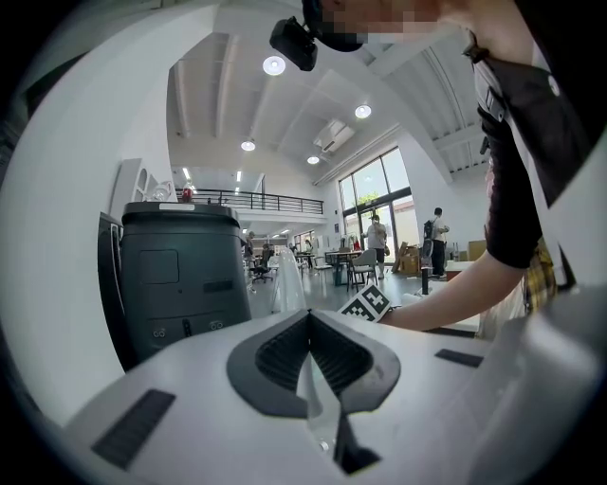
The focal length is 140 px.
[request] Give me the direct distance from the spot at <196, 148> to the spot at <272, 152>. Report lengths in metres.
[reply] around 3.10 m
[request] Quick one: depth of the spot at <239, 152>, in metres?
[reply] around 4.94 m
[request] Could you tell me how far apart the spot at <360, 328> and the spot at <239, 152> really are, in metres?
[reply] around 6.66 m
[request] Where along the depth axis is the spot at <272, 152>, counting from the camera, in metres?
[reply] around 5.63 m
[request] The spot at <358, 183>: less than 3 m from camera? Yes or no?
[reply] no
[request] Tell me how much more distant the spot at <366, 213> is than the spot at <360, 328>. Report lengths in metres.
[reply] around 5.45 m
